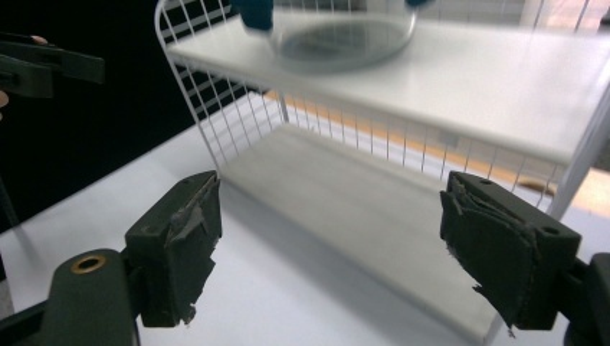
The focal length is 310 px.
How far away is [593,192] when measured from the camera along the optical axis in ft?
1.17

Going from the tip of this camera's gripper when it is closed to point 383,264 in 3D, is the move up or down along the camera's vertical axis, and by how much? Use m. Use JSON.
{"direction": "down", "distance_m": 0.087}

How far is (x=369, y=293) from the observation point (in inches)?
12.33

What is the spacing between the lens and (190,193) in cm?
8.0

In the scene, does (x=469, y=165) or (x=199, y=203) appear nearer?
(x=199, y=203)

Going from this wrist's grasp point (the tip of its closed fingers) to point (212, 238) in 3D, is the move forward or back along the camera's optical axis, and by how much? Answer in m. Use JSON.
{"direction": "back", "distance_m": 0.027}

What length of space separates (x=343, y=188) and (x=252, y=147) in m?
0.18

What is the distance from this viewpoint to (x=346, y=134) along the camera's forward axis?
0.50 meters

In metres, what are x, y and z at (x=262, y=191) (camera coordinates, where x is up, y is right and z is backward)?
(-0.025, -0.057, -0.430)

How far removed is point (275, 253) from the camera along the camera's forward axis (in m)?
0.37

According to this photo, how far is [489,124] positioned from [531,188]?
26.8cm

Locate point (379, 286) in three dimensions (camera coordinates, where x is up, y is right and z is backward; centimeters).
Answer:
(-11.5, 7.6, -31.7)

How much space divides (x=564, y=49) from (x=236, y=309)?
35.3 centimetres

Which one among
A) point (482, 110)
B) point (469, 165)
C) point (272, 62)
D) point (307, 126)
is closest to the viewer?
point (482, 110)

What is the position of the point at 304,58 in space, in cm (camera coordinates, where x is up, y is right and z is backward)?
(9.1, 0.0, -25.0)

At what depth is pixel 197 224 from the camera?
0.253 feet

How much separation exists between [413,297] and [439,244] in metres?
0.07

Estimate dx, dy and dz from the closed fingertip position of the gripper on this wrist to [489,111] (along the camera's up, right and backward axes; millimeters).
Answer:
(41, 96, -63)

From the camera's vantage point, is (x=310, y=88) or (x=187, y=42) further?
(x=187, y=42)

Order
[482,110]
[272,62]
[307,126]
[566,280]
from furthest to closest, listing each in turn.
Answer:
[307,126] > [272,62] > [482,110] > [566,280]

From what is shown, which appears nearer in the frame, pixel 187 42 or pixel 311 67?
pixel 311 67

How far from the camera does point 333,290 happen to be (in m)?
0.32

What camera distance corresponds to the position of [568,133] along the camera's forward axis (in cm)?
15.4

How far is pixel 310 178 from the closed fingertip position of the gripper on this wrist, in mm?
321

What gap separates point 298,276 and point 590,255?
289 millimetres

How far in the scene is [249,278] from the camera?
0.35m

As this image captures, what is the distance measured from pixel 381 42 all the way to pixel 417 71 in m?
0.04
